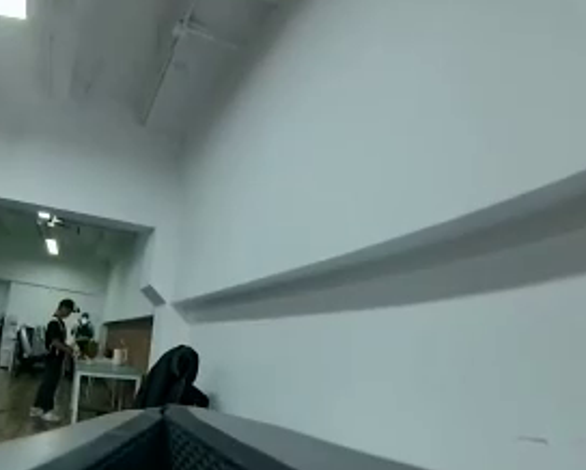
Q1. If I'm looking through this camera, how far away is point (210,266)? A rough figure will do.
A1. about 7 ft

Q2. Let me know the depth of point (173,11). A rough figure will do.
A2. about 6 ft

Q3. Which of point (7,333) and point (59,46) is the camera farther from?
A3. point (7,333)

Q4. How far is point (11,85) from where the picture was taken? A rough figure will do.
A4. about 7 ft

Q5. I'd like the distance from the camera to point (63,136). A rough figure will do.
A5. about 8 ft

